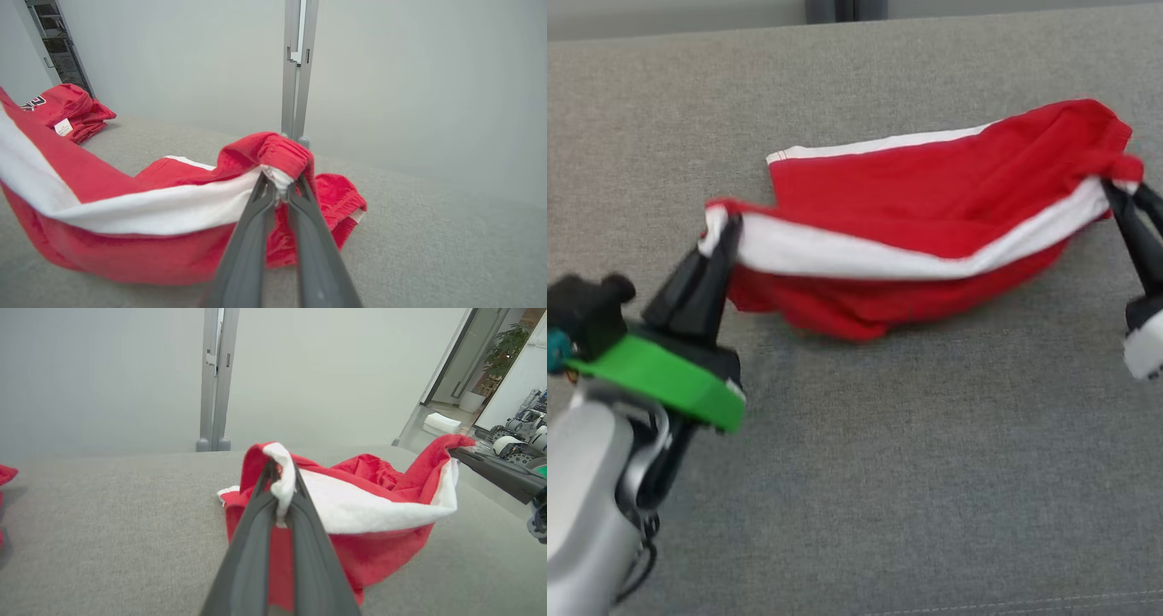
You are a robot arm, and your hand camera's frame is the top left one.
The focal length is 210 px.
**Is the surface at <425, 238> located more distant from the camera compared to the red garment at pixel <68, 111>? (Y/N)**
N

**Is the surface at <341, 99> located more distant from the camera compared to the surface at <143, 13>? (Y/N)**
N

**Is the surface at <161, 59> located more distant from the camera compared to the surface at <53, 91>? (Y/N)**
Y

